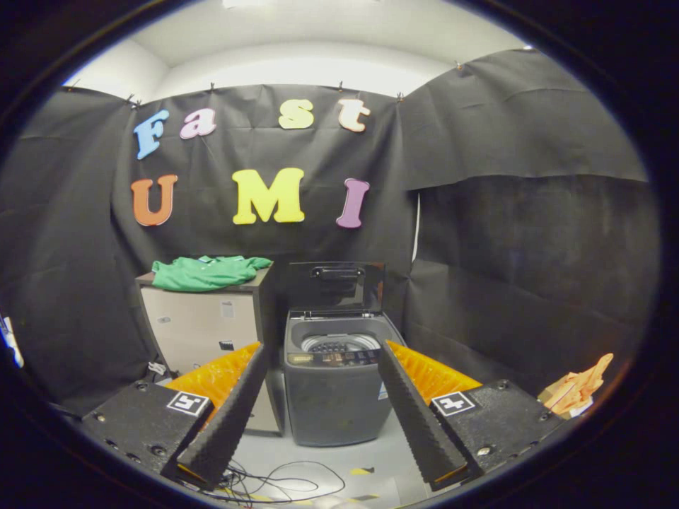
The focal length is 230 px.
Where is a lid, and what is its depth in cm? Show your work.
Position in the image: (331, 287)
Edge pixels: (286, 288), (382, 288)
Span in the image = 382 - 286 = 96 px
True span: about 36.1 cm
Distance = focal length * true span / span in the image = 230 * 36.1 / 96 = 86.5 cm
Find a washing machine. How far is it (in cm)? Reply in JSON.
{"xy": [340, 327], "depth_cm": 81.9}
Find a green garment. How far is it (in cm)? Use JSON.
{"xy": [202, 274], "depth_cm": 55.5}
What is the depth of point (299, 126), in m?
1.01
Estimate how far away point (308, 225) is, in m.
1.16
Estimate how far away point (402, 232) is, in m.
1.18
